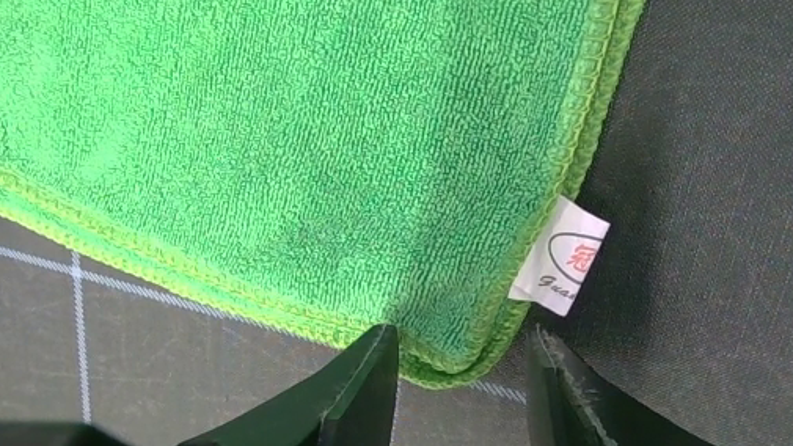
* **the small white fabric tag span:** 2.4 centimeters
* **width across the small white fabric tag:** 1.4 centimeters
